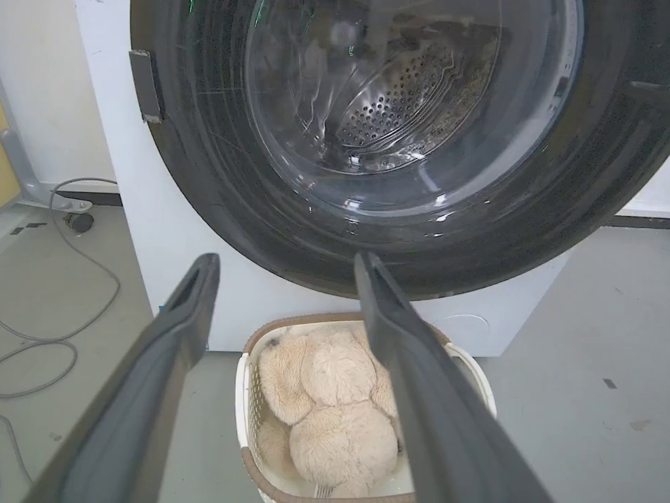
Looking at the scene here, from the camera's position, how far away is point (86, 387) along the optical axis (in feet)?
1.762

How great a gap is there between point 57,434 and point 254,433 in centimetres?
33.1

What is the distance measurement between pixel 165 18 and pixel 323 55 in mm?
165

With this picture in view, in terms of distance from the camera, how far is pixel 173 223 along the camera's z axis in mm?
420

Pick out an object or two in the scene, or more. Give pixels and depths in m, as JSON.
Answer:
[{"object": "door", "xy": [269, 237], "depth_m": 0.414}]

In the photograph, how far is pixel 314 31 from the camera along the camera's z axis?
0.344 meters

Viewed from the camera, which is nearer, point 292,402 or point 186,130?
point 186,130

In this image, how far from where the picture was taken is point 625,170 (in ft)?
1.227

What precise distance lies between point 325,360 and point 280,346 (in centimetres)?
7.4

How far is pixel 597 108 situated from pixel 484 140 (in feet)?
0.357

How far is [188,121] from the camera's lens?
1.050 ft

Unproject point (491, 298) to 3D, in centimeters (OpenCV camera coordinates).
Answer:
(24.1, 7.3, 56.0)

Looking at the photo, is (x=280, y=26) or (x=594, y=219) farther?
(x=594, y=219)

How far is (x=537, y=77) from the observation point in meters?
0.372

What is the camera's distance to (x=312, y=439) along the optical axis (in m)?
0.432

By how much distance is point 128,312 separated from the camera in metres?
0.672

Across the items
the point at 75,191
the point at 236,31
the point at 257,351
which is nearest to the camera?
the point at 236,31

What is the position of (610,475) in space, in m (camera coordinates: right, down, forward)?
(0.420, 0.342, 0.549)
